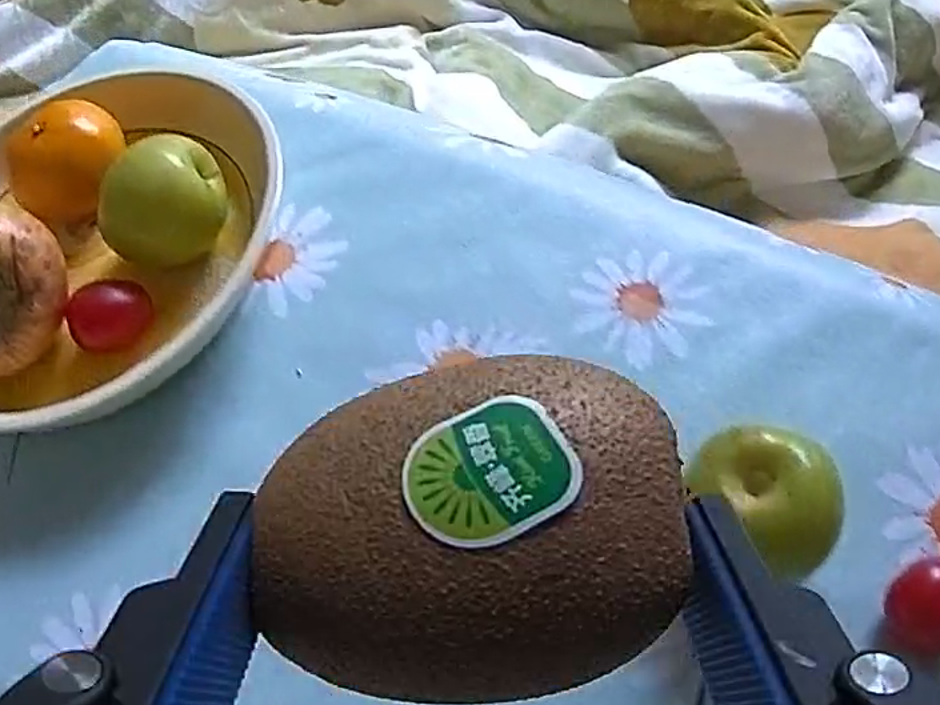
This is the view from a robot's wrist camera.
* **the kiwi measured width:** 57 mm.
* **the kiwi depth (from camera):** 95 mm.
